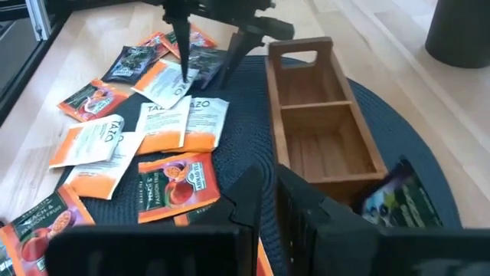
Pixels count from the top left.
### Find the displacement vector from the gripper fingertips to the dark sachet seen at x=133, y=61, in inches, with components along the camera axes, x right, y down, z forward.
(-7.3, -5.4, 10.8)

